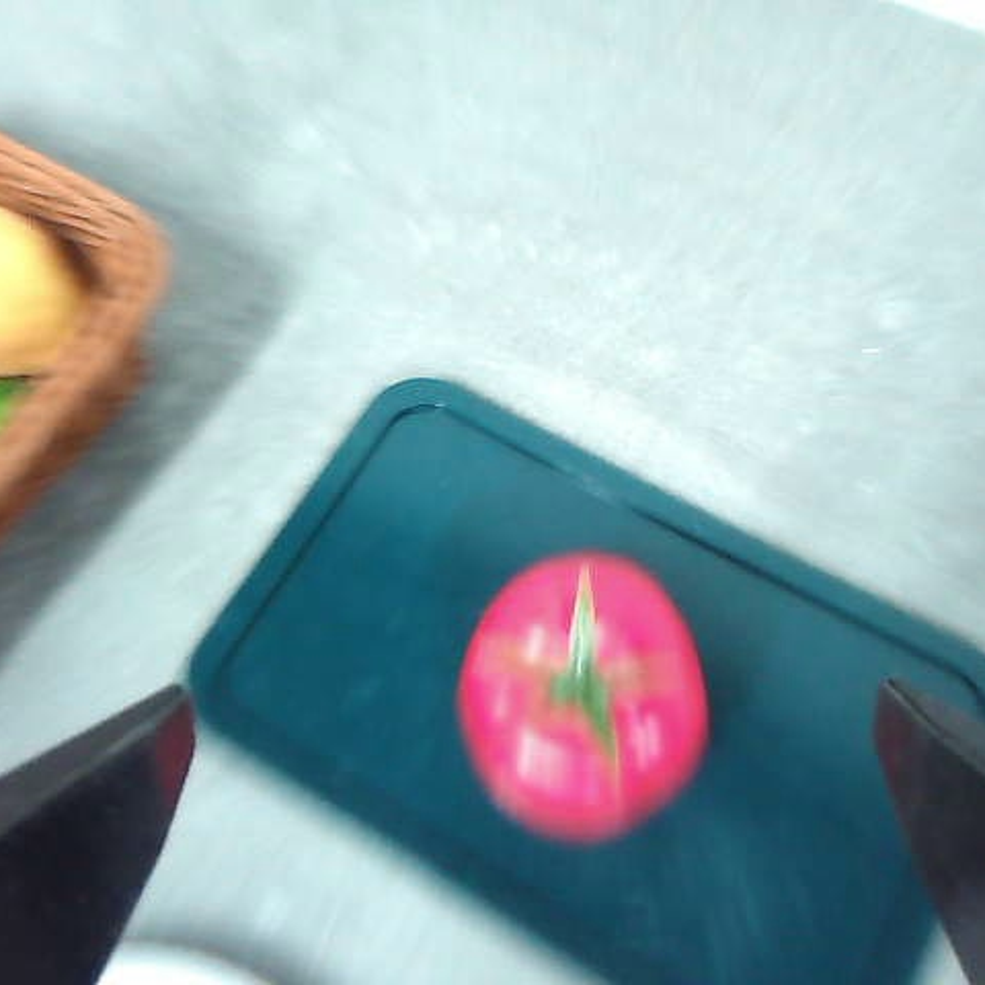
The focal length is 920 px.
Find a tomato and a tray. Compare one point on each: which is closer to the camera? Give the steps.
Tomato: at (583, 696), depth ≈ 26.0 cm
Tray: at (376, 618), depth ≈ 33.9 cm
Compare the depths: 26.0 < 33.9
Closer to the camera: tomato
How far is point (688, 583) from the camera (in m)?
0.34
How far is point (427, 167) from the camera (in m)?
0.41
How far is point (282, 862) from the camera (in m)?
0.31
